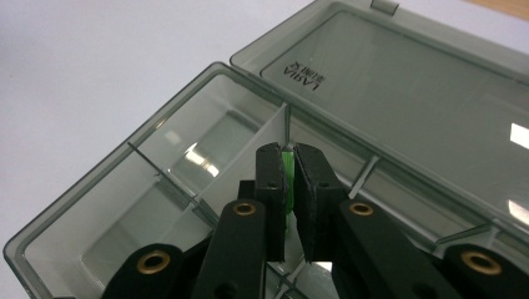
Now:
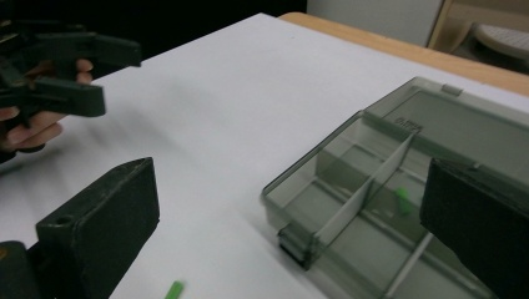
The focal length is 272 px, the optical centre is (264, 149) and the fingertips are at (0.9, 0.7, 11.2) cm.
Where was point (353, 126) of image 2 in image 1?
[212, 86]
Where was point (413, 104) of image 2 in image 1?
[325, 35]
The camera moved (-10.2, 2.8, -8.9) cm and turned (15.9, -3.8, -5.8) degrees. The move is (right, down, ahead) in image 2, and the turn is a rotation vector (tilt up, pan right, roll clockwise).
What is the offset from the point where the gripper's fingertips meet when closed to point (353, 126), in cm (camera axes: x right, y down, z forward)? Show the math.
Same point in image 1: (212, 86)
Lens distortion: small
Corrected for the turn = (212, 86) rotated by (-15.9, 3.8, 5.8) degrees = (234, 159)
Shift in x = 234 - 353 = -119 px
Pixels from centre = 234 - 264 = -30 px
Depth = (focal length · move right - pixels from centre · move ahead) / shift = (272 · (-10.2) - (-30) · (-8.9)) / (-119) = (-2774.4 - 267) / (-119) = -3041.4 / (-119) = 25.6 cm
Right of the camera = (x - centre x) · depth / focal length = (353 - 264) · 25.6 / 272 = 8.4 cm
Down from the camera = (y - centre y) · depth / focal length = (126 - 149) · 25.6 / 272 = -2.2 cm
From the fingertips = (right, down, depth) - fingertips = (8.4, -2.2, 25.6) - (0.9, 0.7, 11.2) = (7.5, -2.9, 14.4) cm
Is that point where the fingertips would close? no
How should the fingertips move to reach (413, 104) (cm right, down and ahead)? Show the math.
Same point in image 1: (325, 35)
Lens distortion: small
Corrected for the turn = (325, 35) rotated by (-15.9, 3.8, 5.8) degrees = (346, 122)
Shift in x = 346 - 413 = -67 px
Pixels from centre = 346 - 264 = 82 px
Depth = (focal length · move right - pixels from centre · move ahead) / shift = (272 · (-10.2) - 82 · (-8.9)) / (-67) = (-2774.4 - (-729.8)) / (-67) = -2044.6 / (-67) = 30.5 cm
Right of the camera ≈ 16.9 cm
Down from the camera ≈ -5.1 cm
From the fingertips = (right, down, depth) - fingertips = (16.9, -5.1, 30.5) - (0.9, 0.7, 11.2) = (16.0, -5.8, 19.3) cm
Is that point where the fingertips would close? no
